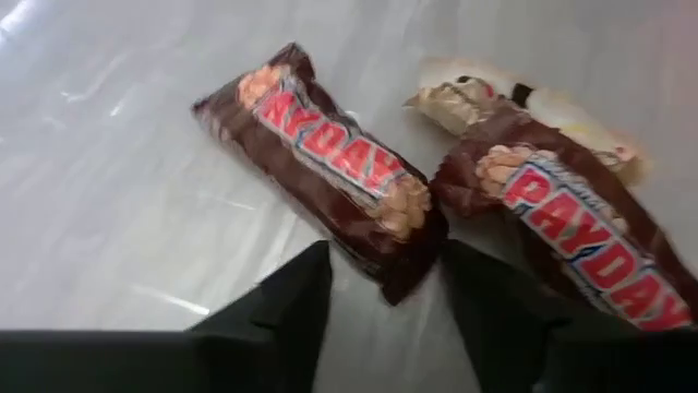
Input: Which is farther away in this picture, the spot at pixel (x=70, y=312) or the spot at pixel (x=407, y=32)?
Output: the spot at pixel (x=407, y=32)
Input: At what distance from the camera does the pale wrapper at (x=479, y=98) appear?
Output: 4.3 inches
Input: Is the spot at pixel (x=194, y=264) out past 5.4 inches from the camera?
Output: nope
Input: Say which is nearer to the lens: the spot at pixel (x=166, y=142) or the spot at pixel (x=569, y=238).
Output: the spot at pixel (x=569, y=238)
